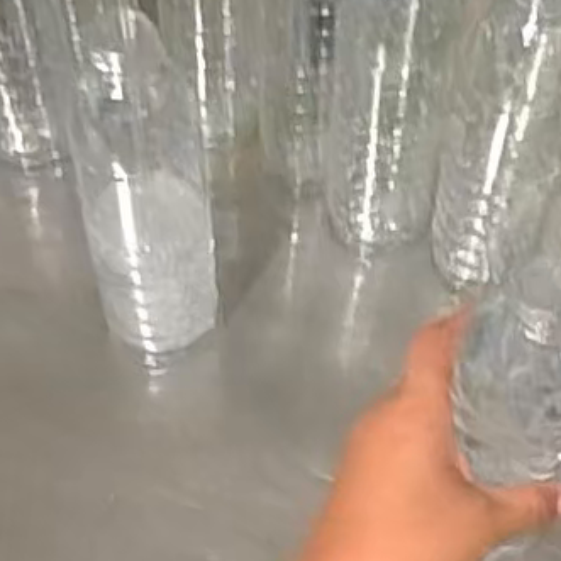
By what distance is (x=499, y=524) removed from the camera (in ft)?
1.412

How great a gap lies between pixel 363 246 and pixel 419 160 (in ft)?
0.239

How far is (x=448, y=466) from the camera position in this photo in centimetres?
42.9

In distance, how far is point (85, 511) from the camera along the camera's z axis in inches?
22.46

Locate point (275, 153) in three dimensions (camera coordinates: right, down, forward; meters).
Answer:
(-0.003, -0.077, 0.693)

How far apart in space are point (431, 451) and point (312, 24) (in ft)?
0.944

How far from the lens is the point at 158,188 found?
56.6cm

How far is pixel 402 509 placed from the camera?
41.5 centimetres

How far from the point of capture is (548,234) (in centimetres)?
63.3

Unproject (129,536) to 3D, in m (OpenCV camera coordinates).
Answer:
(-0.077, 0.130, 0.558)

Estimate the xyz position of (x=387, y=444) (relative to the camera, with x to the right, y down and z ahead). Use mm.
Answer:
(42, 64, 426)

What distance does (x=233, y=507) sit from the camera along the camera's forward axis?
0.565 m

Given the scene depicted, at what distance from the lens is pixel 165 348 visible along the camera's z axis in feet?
1.991

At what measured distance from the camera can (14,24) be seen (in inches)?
24.95
